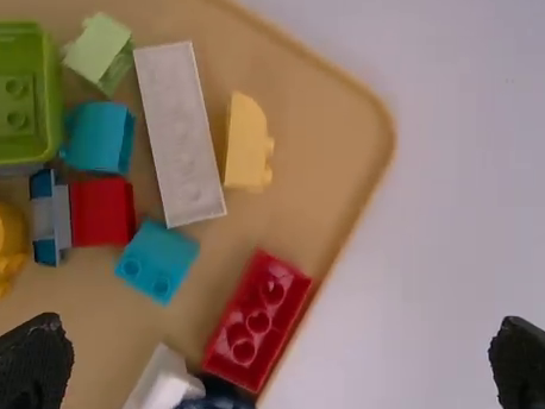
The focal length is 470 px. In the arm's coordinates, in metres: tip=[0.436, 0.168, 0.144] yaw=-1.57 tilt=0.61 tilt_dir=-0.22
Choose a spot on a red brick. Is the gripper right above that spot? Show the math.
Red brick: at (261, 322)
Spot straight below the gripper: (233, 276)
Error right in the picture ≈ 0.013 m
Error up in the picture ≈ -0.022 m
Picture right, in the arm's axes = (cos(yaw), sin(yaw)) = (cos(-1.57), sin(-1.57)) = (0.001, -1.000)
Picture up, in the arm's axes = (-sin(yaw), cos(yaw)) = (1.000, 0.001)
Move = error right × picture right + error up × picture up = 0.013 × (0.001, -1.000) + (-0.022) × (1.000, 0.001) = (-0.022, -0.013) m
Goal = tip + move = (0.436, 0.168) + (-0.022, -0.013) = (0.414, 0.155) m
Length of the move = √((-0.022)² + (-0.013)²) = 0.026 m
Lined up (within 0.02 m)? 0.026 ≥ 0.02, so no
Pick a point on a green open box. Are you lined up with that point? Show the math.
Green open box: at (0, 121)
Spot straight below the gripper: (233, 276)
Error right in the picture ≈ -0.116 m
Error up in the picture ≈ 0.078 m
Picture right, in the arm's axes = (cos(yaw), sin(yaw)) = (cos(-1.57), sin(-1.57)) = (0.001, -1.000)
Picture up, in the arm's axes = (-sin(yaw), cos(yaw)) = (1.000, 0.001)
Move = error right × picture right + error up × picture up = -0.116 × (0.001, -1.000) + 0.078 × (1.000, 0.001) = (0.078, 0.116) m
Goal = tip + move = (0.436, 0.168) + (0.078, 0.116) = (0.514, 0.284) m
Length of the move = √(0.078² + 0.116²) = 0.140 m
Lined up (within 0.02 m)? 0.140 ≥ 0.02, so no
